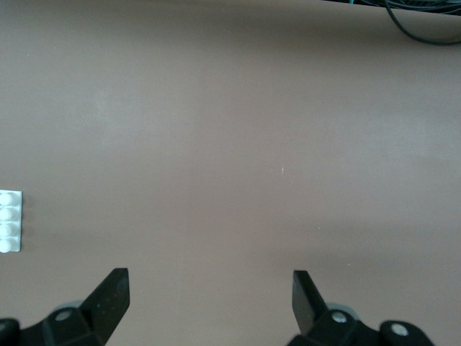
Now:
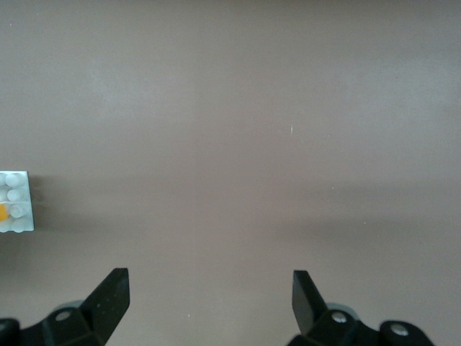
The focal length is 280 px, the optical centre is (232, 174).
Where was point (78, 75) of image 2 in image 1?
[85, 104]
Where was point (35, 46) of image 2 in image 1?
[48, 75]
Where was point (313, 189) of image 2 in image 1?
[300, 228]
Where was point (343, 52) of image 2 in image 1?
[333, 103]
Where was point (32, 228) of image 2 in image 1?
[18, 249]
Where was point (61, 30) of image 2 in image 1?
[74, 63]
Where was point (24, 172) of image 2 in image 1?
[19, 192]
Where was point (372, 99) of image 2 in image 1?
[358, 147]
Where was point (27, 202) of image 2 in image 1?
[17, 222]
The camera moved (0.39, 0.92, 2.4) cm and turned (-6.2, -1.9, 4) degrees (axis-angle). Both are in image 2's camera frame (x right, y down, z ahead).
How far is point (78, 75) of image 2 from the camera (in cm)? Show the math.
Same point in image 1: (85, 104)
Lens distortion: small
With the camera's turn undone = (85, 104) rotated by (6.2, 1.9, -4) degrees = (87, 83)
Parallax in x = 87 - 78 = 9 px, too small to triangulate
Depth: about 53.9 cm
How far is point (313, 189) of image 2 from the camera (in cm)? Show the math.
Same point in image 1: (300, 228)
Lens distortion: small
With the camera's turn undone = (300, 228) rotated by (6.2, 1.9, -4) degrees = (311, 192)
Parallax in y = 192 - 189 = 3 px, too small to triangulate
Depth: about 56.5 cm
